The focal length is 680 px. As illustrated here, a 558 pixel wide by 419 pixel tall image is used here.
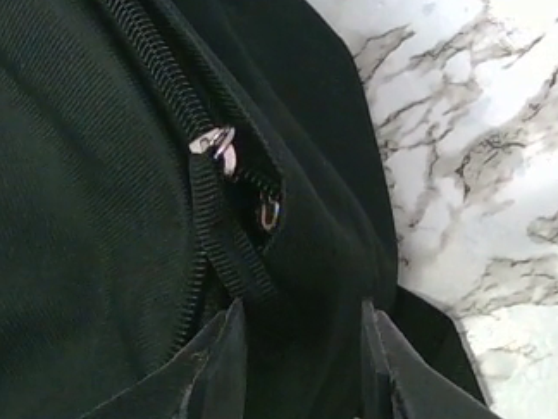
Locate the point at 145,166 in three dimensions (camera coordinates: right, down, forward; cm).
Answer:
(-3.0, -1.0, 15.8)

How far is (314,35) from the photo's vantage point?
0.229 meters

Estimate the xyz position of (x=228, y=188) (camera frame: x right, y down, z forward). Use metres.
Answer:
(-0.011, -0.004, 0.150)

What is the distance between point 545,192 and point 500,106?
33mm

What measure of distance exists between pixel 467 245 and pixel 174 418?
0.542 ft

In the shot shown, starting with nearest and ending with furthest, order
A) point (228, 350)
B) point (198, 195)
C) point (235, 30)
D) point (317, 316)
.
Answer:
point (228, 350) < point (198, 195) < point (317, 316) < point (235, 30)

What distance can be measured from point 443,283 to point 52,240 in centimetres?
13.3

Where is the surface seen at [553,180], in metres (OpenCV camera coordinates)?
(0.092, -0.010, 0.219)

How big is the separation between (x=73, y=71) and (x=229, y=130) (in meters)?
0.043

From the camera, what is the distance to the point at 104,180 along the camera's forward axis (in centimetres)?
16.8

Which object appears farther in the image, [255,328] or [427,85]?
[427,85]

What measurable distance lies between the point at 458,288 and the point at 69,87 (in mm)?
146

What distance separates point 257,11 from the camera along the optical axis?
0.215 m

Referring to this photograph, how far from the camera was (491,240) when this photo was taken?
0.230 meters

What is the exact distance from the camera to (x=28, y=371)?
0.606 ft

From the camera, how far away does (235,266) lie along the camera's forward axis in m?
0.150

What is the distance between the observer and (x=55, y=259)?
0.181 m

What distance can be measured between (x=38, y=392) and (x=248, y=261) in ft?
0.253

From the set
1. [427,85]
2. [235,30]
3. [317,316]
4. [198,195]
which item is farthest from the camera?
[427,85]

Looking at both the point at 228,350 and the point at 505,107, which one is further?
the point at 505,107

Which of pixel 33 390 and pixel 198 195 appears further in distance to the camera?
pixel 33 390

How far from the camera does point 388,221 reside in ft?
0.763

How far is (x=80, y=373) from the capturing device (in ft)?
0.594
